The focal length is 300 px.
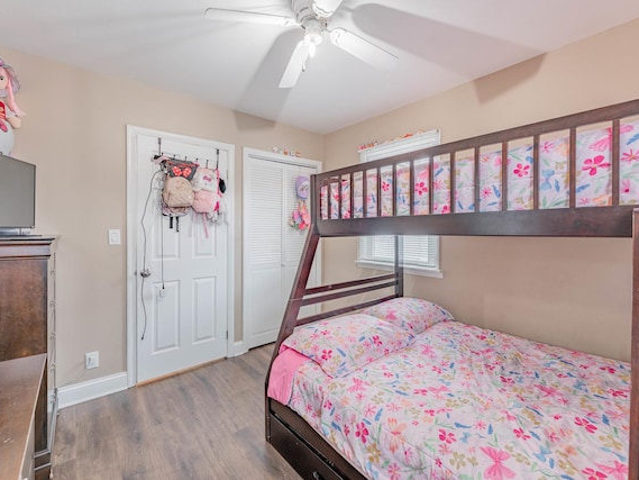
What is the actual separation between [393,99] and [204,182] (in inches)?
75.4

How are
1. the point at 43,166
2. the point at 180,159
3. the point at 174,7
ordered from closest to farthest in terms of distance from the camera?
the point at 174,7
the point at 43,166
the point at 180,159

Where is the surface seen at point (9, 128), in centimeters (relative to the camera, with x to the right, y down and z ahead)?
(-202, -72, 200)

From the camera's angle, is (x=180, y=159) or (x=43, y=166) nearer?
(x=43, y=166)

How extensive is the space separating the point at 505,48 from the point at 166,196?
2761mm

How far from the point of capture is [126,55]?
213 cm

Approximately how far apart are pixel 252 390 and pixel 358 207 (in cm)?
176

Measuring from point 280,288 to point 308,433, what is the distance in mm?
2022

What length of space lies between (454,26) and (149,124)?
2.41 metres

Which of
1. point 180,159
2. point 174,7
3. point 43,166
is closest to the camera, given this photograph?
point 174,7

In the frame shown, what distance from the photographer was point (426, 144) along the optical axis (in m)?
2.76

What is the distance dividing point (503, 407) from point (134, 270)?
2686 millimetres

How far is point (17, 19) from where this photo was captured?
1769mm

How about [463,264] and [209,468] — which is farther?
[463,264]

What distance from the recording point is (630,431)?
794 mm

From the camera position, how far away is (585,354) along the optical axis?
178 cm

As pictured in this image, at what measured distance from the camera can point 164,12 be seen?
169cm

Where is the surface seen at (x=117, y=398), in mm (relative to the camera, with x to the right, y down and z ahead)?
(-1564, 1228, 2355)

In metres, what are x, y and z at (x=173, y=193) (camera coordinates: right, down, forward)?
(-1.22, -0.39, 2.54)

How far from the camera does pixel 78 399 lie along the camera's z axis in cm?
229

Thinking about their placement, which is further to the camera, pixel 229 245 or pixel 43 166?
pixel 229 245

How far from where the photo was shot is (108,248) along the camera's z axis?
242 centimetres

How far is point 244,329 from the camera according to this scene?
318 centimetres
